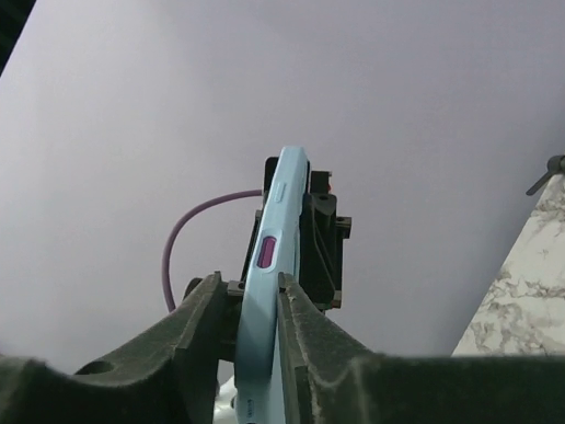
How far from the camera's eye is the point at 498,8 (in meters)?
0.738

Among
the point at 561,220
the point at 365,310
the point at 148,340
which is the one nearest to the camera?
the point at 148,340

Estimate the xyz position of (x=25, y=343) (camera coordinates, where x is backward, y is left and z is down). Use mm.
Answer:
(-732, 457, 234)

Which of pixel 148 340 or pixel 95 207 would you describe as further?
pixel 95 207

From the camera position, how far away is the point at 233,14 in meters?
0.737

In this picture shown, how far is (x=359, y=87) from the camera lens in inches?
29.01

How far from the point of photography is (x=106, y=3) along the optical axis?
738 millimetres

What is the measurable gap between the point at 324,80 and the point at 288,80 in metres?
0.061

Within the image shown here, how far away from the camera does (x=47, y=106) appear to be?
737 millimetres

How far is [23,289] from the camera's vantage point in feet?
2.407

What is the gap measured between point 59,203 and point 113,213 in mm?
98

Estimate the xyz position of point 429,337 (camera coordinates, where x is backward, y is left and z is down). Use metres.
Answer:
(-0.731, -0.251, 0.215)

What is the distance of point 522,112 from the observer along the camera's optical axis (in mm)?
734

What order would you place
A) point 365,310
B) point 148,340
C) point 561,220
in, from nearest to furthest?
point 148,340 → point 561,220 → point 365,310

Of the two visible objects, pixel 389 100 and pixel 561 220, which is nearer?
pixel 561 220

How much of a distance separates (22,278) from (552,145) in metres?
0.940

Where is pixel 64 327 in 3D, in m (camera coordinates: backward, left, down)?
(-0.734, 0.387, 0.203)

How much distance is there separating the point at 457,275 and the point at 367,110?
0.318m

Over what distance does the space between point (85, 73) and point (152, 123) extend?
146 mm

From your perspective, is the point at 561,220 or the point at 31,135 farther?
the point at 31,135

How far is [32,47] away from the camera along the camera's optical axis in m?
0.739

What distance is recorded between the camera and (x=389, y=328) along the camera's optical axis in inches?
28.85

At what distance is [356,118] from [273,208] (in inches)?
23.01
